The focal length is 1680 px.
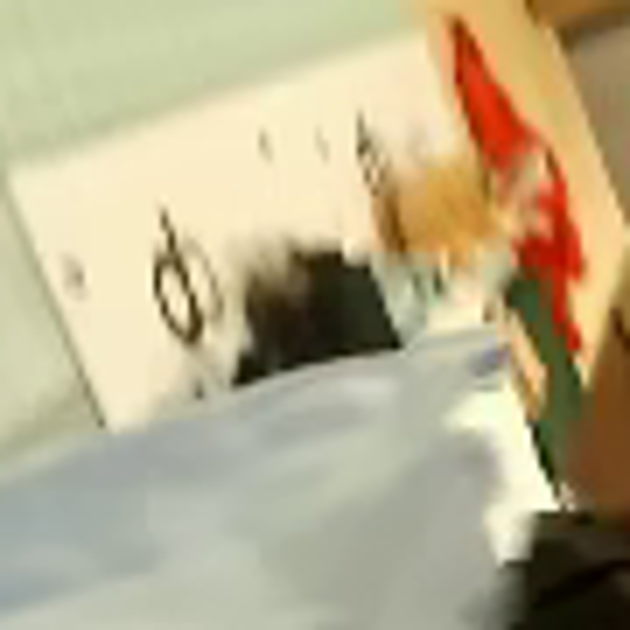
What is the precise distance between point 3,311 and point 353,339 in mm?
378

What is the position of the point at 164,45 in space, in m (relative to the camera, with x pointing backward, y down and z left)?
(-1.132, -0.179, 0.100)

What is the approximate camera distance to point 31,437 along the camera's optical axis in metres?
0.806

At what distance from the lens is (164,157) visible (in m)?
1.069

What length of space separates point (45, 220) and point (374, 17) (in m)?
0.827

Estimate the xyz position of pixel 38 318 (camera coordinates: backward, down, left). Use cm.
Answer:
(-85.4, 0.2, 14.0)

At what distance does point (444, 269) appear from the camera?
157.5 cm

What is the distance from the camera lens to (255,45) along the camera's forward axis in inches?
51.47

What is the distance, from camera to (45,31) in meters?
0.970

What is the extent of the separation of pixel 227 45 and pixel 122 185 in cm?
28.0

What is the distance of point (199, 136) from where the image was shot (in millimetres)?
1137

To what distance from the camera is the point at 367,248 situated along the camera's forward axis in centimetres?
140.0

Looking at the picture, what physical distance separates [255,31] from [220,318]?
0.337 meters

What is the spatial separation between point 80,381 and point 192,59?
1.207ft

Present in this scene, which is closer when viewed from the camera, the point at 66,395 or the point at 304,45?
the point at 66,395

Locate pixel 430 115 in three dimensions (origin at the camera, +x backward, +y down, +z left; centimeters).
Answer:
(-173.8, -20.2, -11.7)

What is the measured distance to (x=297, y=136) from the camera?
52.28 inches

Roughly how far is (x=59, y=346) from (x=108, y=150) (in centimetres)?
17.4

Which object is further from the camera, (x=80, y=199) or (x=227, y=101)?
(x=227, y=101)

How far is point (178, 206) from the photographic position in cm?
106.4

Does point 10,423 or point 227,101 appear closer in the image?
point 10,423
